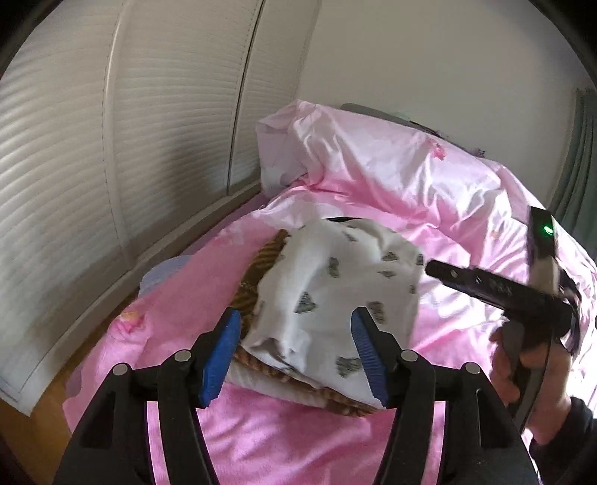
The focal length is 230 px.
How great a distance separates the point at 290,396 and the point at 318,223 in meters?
0.190

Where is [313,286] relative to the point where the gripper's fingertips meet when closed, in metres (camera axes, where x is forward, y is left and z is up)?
(0.059, -0.015, 0.007)

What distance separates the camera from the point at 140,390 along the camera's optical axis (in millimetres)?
61

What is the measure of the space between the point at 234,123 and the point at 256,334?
1.424m

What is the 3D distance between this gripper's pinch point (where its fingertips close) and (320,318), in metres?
0.054

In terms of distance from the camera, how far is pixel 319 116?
49.2cm

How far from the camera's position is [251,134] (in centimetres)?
148.2

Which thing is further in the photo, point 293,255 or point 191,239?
point 191,239

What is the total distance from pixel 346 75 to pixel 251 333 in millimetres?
2266

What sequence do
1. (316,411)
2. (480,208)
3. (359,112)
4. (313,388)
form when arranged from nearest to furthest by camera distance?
1. (313,388)
2. (316,411)
3. (480,208)
4. (359,112)

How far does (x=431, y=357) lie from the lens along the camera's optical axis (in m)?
0.260

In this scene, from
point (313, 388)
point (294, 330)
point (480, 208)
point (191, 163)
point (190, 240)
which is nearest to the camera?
point (294, 330)

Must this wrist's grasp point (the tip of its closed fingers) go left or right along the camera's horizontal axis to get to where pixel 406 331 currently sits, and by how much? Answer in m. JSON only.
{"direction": "right", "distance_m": 0.103}

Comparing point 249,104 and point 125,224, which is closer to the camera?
point 125,224

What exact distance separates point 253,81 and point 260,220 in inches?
52.10

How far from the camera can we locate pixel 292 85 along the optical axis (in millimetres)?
1655

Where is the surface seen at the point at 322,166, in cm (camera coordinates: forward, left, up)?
(50.5, -6.2, 20.0)

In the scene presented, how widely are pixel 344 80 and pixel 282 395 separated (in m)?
2.287

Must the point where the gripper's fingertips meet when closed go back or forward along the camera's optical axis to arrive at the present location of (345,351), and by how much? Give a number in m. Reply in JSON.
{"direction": "forward", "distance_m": 0.035}

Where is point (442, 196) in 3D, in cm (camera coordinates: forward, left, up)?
(47.6, -36.6, 14.2)

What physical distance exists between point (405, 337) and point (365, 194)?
39.6 cm

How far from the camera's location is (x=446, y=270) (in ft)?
0.667

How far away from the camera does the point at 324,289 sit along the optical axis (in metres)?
0.192

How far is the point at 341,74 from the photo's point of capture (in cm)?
160.3

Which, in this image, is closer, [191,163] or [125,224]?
[125,224]

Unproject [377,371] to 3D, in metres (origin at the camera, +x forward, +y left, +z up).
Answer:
(0.077, -0.032, -0.046)

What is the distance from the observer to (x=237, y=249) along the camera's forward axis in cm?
32.8
